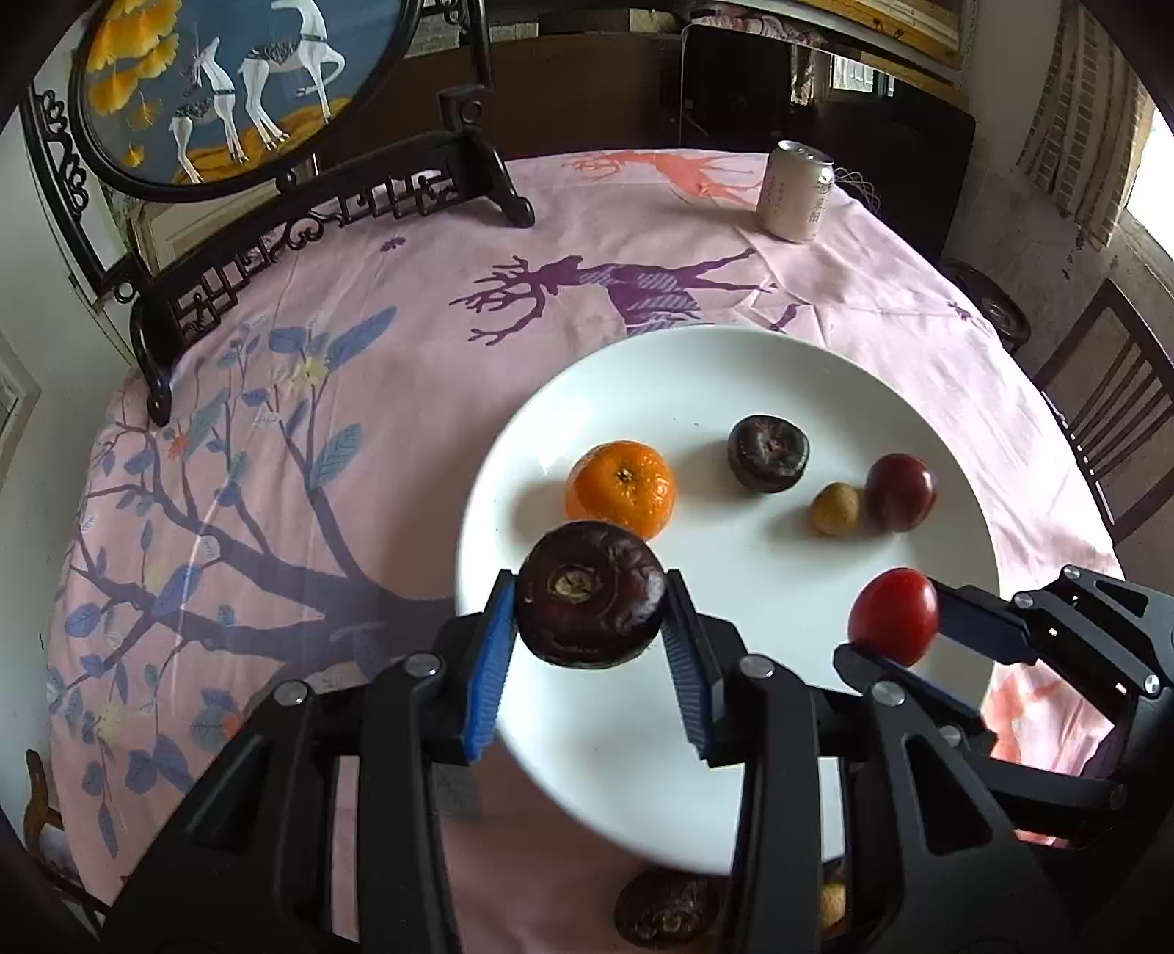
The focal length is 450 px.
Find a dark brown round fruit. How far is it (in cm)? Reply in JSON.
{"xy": [591, 604], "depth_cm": 10.5}
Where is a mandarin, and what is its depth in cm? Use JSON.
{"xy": [621, 489], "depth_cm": 17.0}
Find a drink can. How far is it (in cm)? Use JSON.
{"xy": [797, 191], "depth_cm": 31.1}
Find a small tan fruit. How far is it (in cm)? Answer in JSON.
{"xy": [835, 508], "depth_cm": 18.1}
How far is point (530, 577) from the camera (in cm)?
11.1
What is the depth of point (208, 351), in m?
0.29
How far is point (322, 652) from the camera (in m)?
0.17
